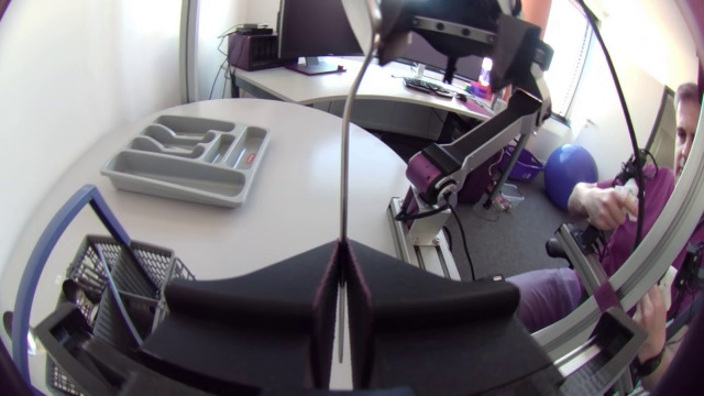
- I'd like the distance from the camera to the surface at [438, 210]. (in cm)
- Somewhere near 35.3 centimeters.
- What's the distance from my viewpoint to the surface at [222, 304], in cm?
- Somewhere near 3.8 centimeters.
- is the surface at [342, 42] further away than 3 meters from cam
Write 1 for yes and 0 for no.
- 0
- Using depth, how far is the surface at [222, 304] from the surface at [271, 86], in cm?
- That's roughly 110.0 centimeters.
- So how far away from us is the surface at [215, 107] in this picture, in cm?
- Its depth is about 76.9 centimeters.
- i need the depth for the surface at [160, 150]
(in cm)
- The depth is 48.4 centimeters.
